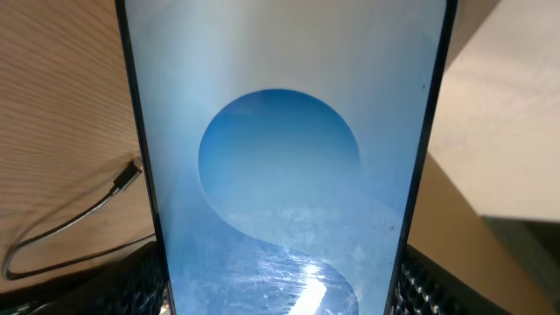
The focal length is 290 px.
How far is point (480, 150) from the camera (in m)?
0.65
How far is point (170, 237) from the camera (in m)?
0.09
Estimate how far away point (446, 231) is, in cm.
86.1
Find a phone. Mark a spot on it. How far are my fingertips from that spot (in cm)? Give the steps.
Where the fingertips would meet: at (279, 258), depth ≈ 9.5 cm
Phone: at (284, 87), depth ≈ 6.8 cm
Ahead = object depth - fingertip depth = 6.8 - 9.5 = -2.7 cm
Right of the fingertips ≈ 0.2 cm
Down from the fingertips ≈ -5.1 cm
Total distance = √(ahead² + right² + down²) = √((-2.7)² + 0.2² + (-5.1)²) = 5.8 cm
